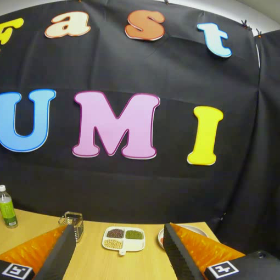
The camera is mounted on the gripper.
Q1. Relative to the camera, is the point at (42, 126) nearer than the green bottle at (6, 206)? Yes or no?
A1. no

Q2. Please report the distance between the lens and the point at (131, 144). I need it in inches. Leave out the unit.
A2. 30.5

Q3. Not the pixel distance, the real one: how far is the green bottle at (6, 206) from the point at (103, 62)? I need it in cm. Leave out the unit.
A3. 80.8

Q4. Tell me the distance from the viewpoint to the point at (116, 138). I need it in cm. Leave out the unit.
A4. 76.1

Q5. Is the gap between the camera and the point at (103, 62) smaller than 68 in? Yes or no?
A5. yes

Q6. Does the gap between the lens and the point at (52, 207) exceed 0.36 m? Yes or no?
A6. yes

